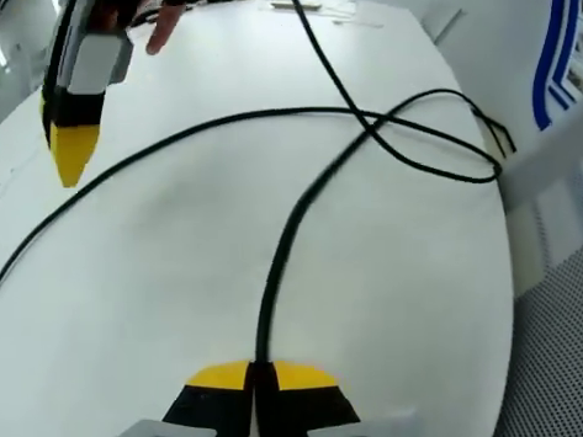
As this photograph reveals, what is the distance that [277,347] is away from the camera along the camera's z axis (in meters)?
0.121

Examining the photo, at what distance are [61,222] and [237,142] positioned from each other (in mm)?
175

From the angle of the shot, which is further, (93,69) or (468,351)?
(468,351)

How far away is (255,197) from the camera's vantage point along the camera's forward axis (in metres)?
0.178

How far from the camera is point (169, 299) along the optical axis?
0.133m

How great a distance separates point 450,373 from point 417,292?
5.5 centimetres

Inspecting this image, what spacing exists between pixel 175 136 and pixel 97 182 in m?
0.085

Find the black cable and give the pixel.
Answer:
(296, 224)

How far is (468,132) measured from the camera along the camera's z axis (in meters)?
0.253

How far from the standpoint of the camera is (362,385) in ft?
0.359

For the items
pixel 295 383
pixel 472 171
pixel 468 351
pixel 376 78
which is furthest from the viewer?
pixel 376 78

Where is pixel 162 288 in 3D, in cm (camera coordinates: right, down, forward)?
(-7.6, 4.1, 13.6)

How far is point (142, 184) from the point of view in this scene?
186 mm

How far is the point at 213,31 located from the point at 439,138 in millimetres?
555

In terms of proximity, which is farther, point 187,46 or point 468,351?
point 187,46

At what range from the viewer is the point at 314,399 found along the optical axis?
0.229 ft

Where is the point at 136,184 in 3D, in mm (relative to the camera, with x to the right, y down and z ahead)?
(-125, -31, 186)

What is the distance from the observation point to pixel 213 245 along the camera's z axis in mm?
155
